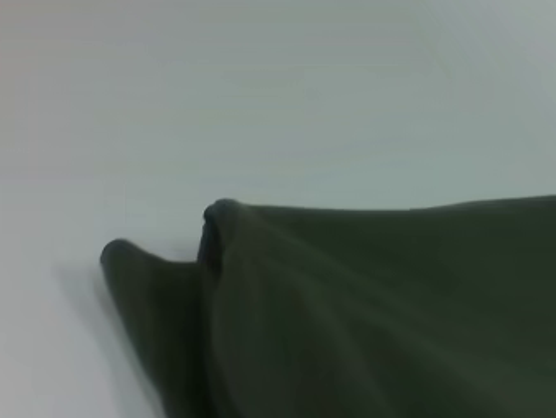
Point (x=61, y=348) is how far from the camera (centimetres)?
30.7
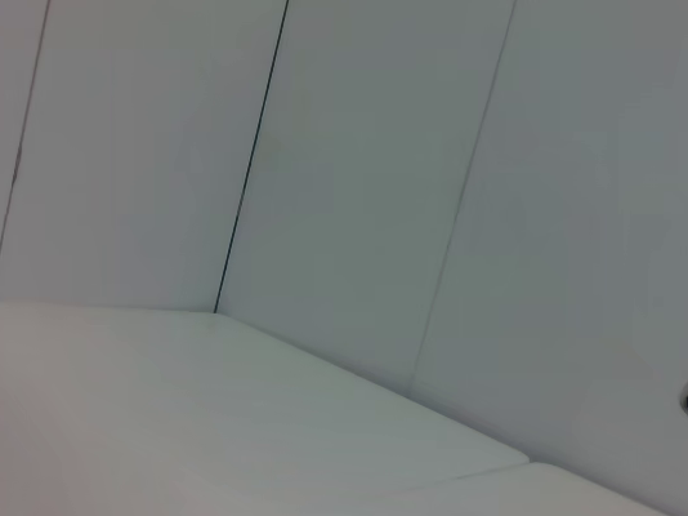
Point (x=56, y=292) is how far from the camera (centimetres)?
104.7
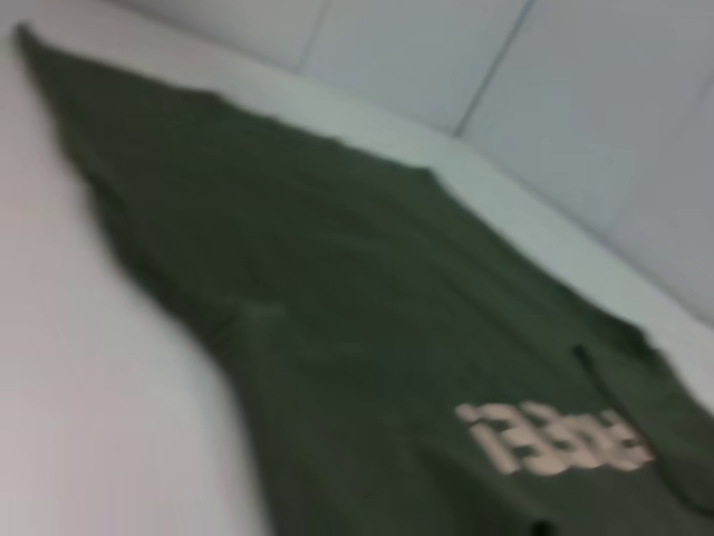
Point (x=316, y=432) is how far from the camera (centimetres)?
30.5
